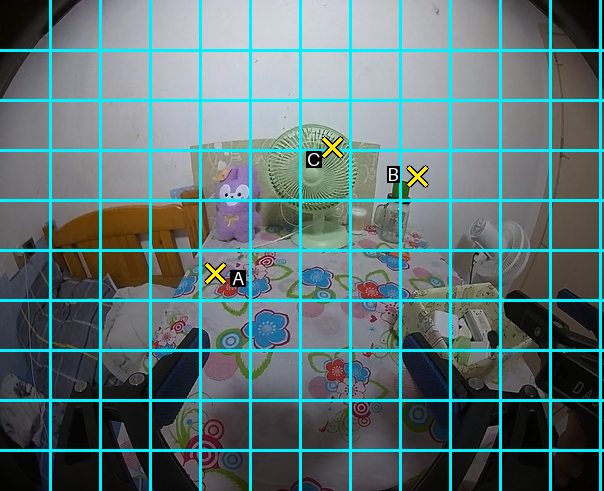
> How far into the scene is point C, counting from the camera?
45.1 centimeters
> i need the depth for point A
53.1 centimeters
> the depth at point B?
70.8 centimeters
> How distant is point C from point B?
42.7 centimeters
